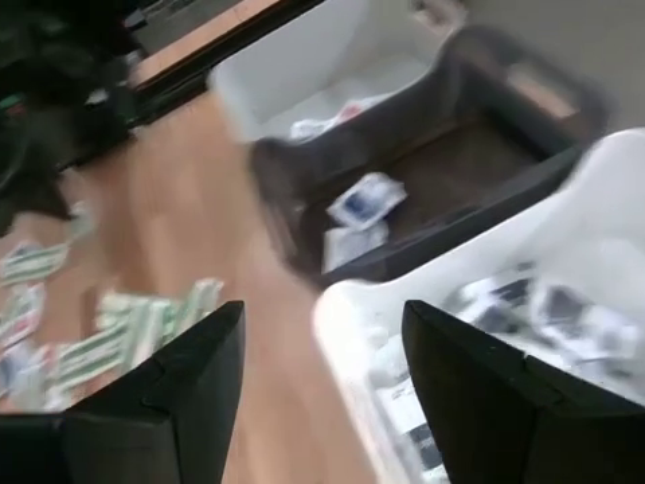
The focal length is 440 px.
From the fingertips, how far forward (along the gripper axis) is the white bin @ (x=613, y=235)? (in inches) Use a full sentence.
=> The axial distance from the jaws to the white bin @ (x=613, y=235) is 5.7 in.
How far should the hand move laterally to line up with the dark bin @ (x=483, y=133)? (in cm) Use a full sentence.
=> To be in line with the dark bin @ (x=483, y=133), the fingertips should slide 14.3 cm to the right.
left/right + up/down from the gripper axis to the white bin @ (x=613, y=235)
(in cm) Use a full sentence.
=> The alignment correction needed for the white bin @ (x=613, y=235) in the gripper frame is 18.2 cm to the right and 3.2 cm down.
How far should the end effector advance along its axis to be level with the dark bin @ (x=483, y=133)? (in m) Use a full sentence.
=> Along the gripper's pointing direction, the dark bin @ (x=483, y=133) lies ahead of the fingertips by 0.258 m.
